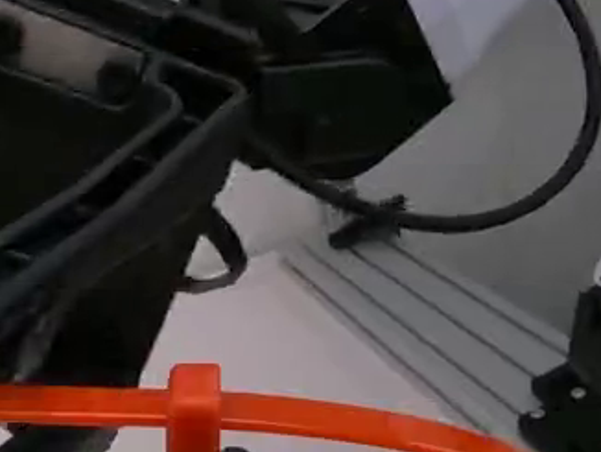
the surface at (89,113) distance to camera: 125 millimetres
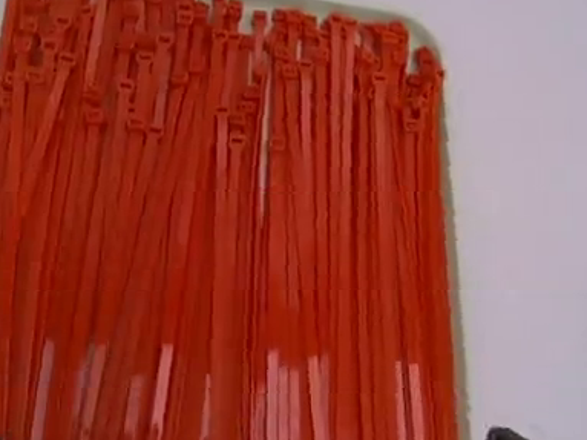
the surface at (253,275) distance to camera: 313 millimetres
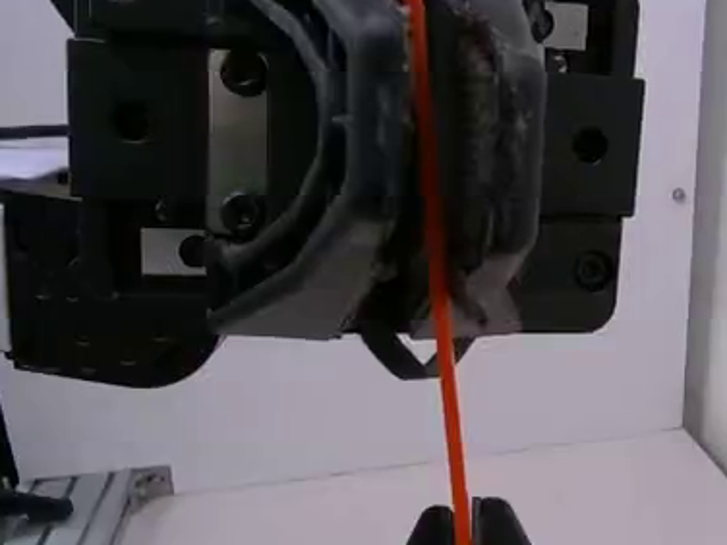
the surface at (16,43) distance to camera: 727 millimetres
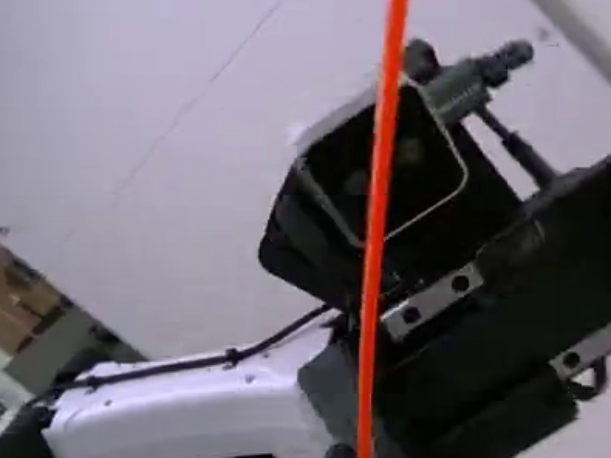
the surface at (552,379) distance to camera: 193 millimetres
